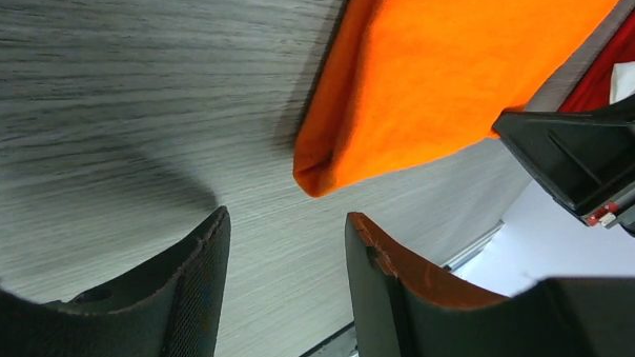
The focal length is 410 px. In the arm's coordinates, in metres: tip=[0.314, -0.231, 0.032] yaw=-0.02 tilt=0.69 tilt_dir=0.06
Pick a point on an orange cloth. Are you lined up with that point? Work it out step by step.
Orange cloth: pixel (472, 1)
Where the gripper would land if lowered vertically: (259, 184)
Gap right in the picture ≈ 0.089 m
Gap up in the picture ≈ 0.053 m
Picture right, in the arm's axes = (cos(yaw), sin(yaw)) = (cos(-0.02), sin(-0.02)) = (1.000, -0.020)
Picture up, in the arm's axes = (-sin(yaw), cos(yaw)) = (0.020, 1.000)
Move = gap right × picture right + gap up × picture up = 0.089 × (1.000, -0.020) + 0.053 × (0.020, 1.000) = (0.090, 0.051) m
New position = tip + move = (0.314, -0.231) + (0.090, 0.051) = (0.404, -0.180) m
Length of the move = √(0.090² + 0.051²) = 0.103 m
Lined up (within 0.02 m)? 0.103 ≥ 0.02, so no
